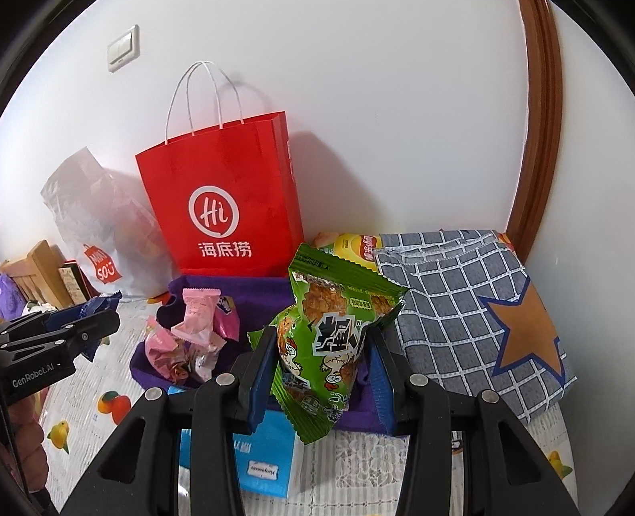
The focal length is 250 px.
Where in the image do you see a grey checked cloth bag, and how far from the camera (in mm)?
[469, 310], 304 mm

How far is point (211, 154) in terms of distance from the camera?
0.275 meters

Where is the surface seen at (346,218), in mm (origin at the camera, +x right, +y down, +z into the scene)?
(54, -74, 455)

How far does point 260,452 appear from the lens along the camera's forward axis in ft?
0.525

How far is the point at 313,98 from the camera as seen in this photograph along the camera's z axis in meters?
0.333

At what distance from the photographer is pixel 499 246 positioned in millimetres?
332

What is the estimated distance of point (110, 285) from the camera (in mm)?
369

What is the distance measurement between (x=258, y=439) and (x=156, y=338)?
16.7cm

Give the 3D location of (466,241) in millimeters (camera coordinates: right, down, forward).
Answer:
(254, -31, 368)

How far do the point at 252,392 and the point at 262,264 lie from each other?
314mm

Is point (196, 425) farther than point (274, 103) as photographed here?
No

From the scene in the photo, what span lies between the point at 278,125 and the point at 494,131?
1.271ft

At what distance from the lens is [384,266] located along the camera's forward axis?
0.341 m

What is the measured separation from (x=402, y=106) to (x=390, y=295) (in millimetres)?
361

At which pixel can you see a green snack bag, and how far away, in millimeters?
(329, 338), 92 millimeters

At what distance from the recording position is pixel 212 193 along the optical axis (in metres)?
0.311

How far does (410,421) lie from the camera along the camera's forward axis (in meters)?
0.058

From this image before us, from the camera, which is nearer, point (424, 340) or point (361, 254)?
point (424, 340)

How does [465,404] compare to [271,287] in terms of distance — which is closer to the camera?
[465,404]
